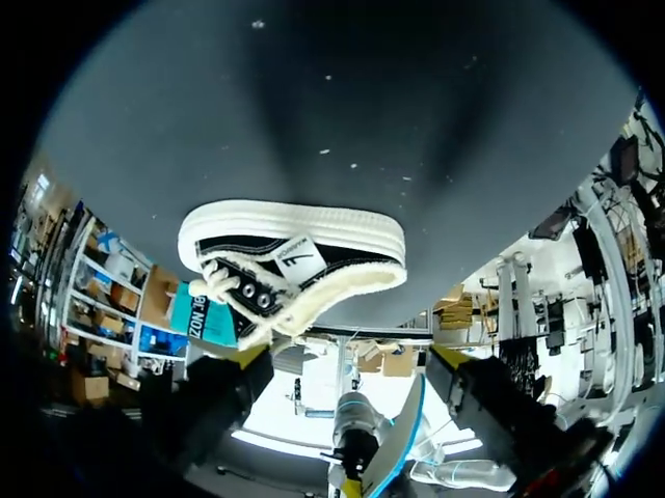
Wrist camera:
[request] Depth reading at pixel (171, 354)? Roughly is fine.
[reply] 2.50 m
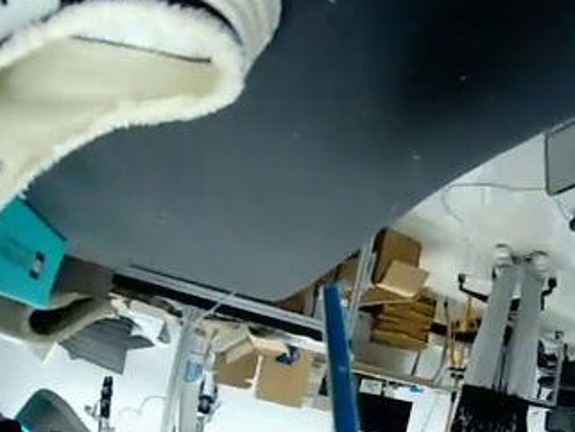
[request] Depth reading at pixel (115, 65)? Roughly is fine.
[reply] 0.15 m
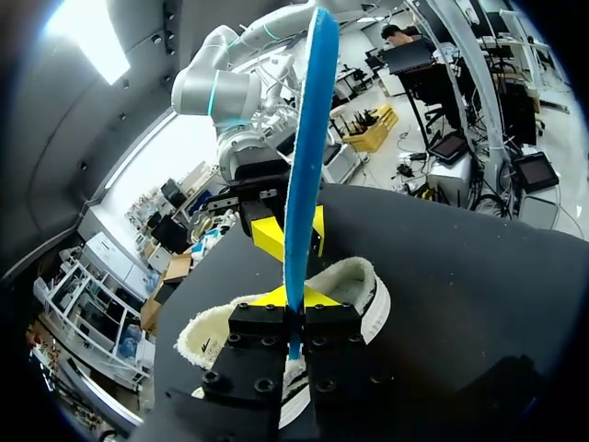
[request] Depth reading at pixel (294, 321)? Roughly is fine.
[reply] 0.09 m
